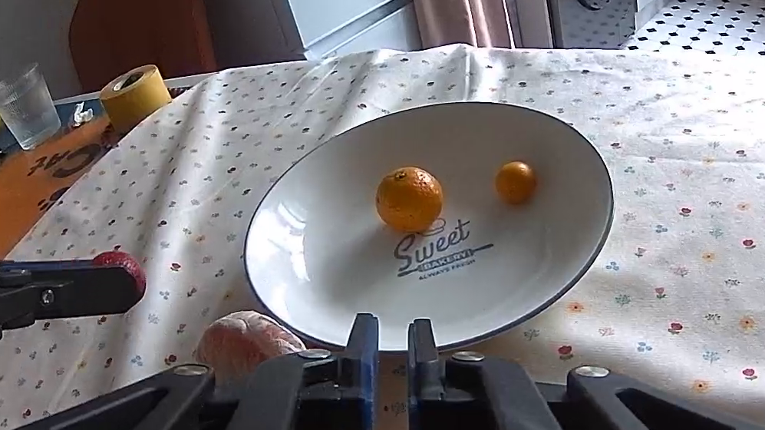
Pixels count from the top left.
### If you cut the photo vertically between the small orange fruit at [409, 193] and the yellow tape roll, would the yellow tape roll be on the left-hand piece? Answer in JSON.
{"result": "yes"}

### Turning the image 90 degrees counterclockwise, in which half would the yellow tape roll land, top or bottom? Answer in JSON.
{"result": "bottom"}

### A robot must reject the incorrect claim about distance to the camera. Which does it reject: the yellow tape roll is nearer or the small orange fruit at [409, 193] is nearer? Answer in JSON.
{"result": "the yellow tape roll is nearer"}

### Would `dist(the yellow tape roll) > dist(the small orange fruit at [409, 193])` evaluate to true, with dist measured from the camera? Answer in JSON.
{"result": "yes"}

